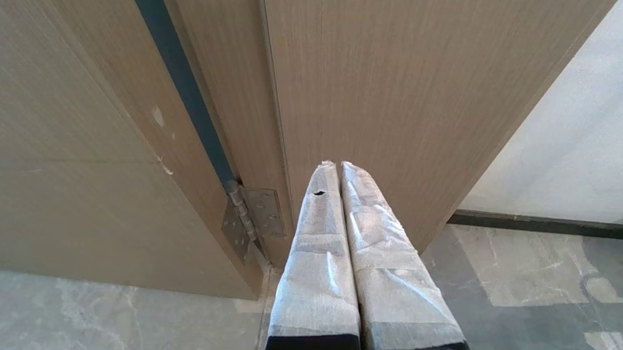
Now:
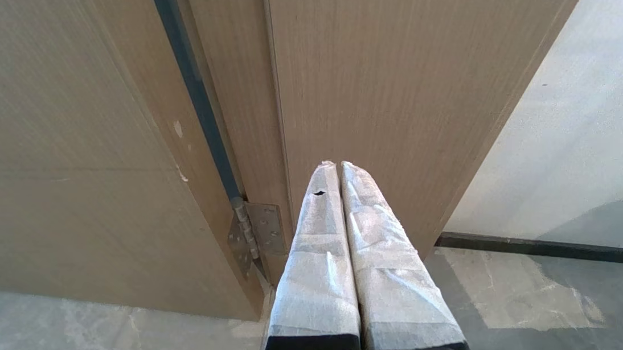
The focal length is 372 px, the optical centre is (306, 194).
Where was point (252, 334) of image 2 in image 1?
[251, 312]
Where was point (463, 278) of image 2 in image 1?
[467, 255]
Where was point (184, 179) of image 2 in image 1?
[169, 172]
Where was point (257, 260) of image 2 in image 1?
[255, 241]
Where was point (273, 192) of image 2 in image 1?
[270, 177]
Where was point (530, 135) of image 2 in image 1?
[549, 111]
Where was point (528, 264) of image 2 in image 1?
[534, 241]
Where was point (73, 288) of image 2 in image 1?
[65, 269]
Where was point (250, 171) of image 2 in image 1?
[245, 155]
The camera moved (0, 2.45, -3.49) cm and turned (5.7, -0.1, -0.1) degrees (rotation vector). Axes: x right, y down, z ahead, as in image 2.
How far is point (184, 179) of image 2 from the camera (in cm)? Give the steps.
Match in image 1: (169, 172)
Lens distortion: small
Corrected for the turn = (169, 172) rotated by (-5.7, 0.1, 0.1) degrees = (170, 209)
Disparity in y = 209 - 179 = 30 px
Pixels from centre = 209 - 194 = 15 px
Depth = (focal length * move down - pixels from centre * move ahead) / disparity = (372 * 2.45 - 15 * (-3.49)) / 30 = (911.4 - (-52.35)) / 30 = 963.75 / 30 = 32.1 cm
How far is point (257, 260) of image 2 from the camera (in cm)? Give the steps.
Match in image 1: (255, 241)
Lens distortion: small
Corrected for the turn = (255, 241) rotated by (-5.7, 0.1, 0.1) degrees = (255, 279)
Disparity in y = 279 - 260 = 19 px
Pixels from centre = 279 - 194 = 85 px
Depth = (focal length * move down - pixels from centre * move ahead) / disparity = (372 * 2.45 - 85 * (-3.49)) / 19 = (911.4 - (-296.65)) / 19 = 1208.05 / 19 = 63.6 cm
